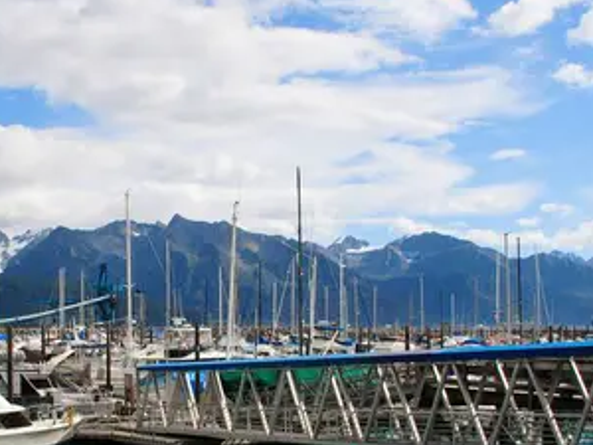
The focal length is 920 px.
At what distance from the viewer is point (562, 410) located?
3622cm

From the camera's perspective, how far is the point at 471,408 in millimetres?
27476

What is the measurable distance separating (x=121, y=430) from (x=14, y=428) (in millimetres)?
6082

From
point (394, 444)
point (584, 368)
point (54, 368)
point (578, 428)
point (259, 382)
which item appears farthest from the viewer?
point (54, 368)

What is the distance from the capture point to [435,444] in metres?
27.9

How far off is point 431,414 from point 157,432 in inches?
753

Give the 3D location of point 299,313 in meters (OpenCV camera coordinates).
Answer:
(0.18, 5.95, 60.09)

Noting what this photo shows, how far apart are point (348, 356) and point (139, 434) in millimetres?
16720

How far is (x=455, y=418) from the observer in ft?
94.0

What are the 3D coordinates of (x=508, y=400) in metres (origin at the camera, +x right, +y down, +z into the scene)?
(5.78, 4.88, 25.57)

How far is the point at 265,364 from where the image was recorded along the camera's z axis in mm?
34674

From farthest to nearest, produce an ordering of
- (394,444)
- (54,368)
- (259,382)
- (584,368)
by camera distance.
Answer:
(54,368), (259,382), (584,368), (394,444)

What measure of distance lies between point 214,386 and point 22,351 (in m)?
38.0

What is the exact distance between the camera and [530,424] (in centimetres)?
2851

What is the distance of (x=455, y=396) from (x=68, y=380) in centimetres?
3088

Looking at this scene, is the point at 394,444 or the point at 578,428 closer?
the point at 578,428

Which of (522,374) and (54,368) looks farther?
(54,368)

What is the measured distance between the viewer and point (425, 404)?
42943 millimetres

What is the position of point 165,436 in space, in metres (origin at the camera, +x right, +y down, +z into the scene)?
(-6.32, 10.31, 43.65)

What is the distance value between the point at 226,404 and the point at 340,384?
7.53 meters

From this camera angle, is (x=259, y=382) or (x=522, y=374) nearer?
(x=522, y=374)

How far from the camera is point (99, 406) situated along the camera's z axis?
51214 millimetres

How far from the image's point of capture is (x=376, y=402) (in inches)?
1180
